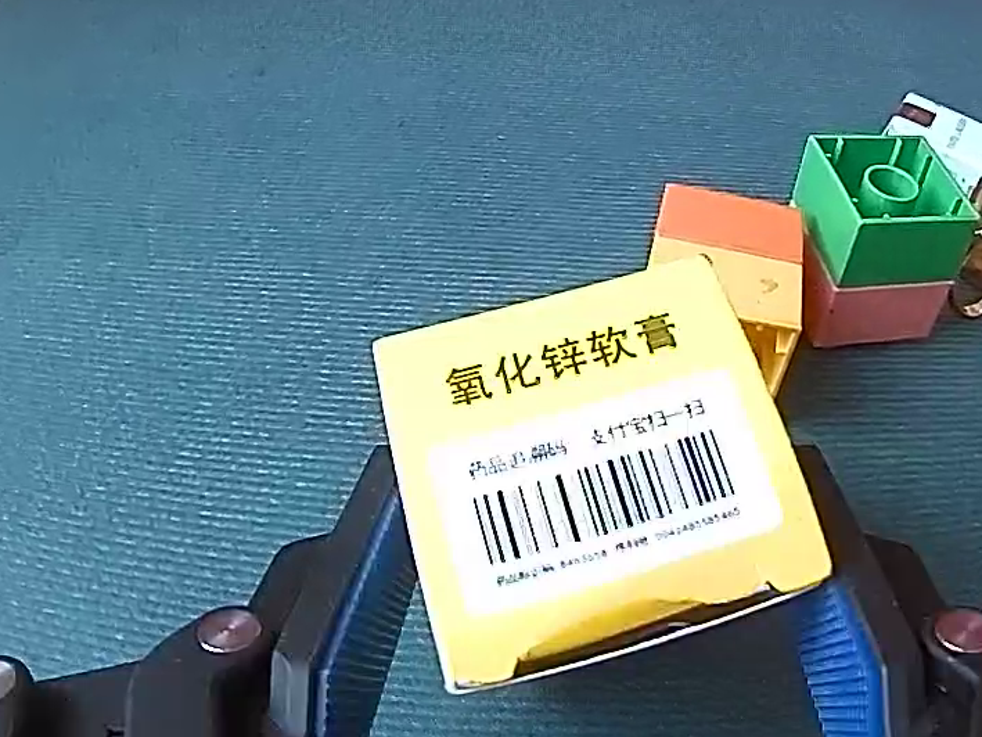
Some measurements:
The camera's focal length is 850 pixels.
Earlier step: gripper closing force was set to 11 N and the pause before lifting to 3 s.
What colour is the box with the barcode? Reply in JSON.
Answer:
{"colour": "yellow"}
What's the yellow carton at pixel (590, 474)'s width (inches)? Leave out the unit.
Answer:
1.7
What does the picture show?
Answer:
A gripper with blue-lined jaws is around a yellow box with Chinese text and a barcode, with colourful plastic blocks behind it on a blue-green ribbed surface.
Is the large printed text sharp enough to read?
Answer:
Yes, the large printed characters are clear, though the smallest print is blurry.
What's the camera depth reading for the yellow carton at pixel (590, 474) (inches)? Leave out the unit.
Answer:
3.5
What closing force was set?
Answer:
The closing force was set to 11 N.
